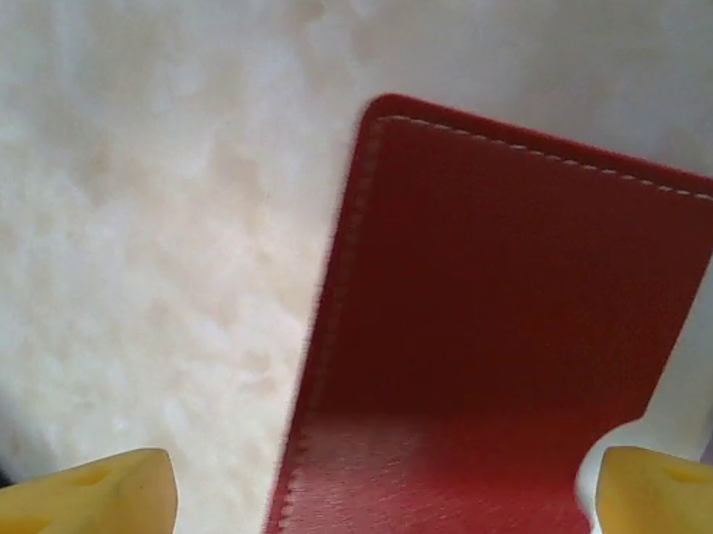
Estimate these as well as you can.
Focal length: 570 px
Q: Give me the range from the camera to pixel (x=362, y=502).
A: 10.5cm
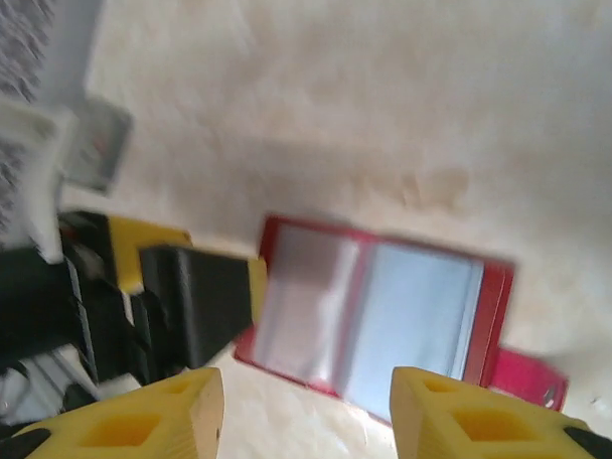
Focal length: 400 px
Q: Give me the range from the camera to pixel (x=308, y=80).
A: 29.8cm
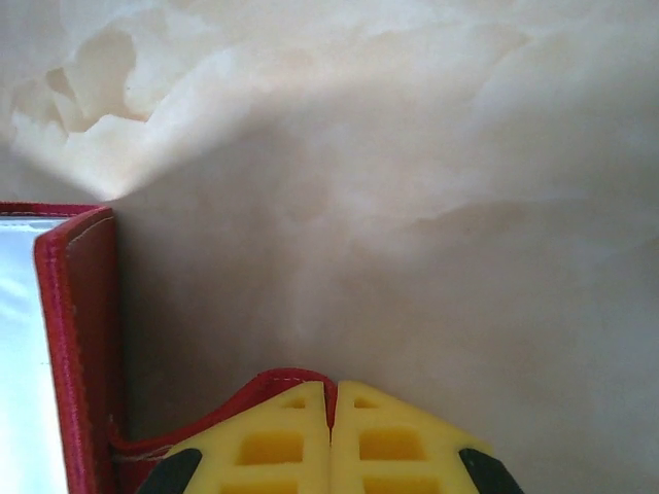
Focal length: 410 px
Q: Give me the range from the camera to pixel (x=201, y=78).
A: 10.3cm
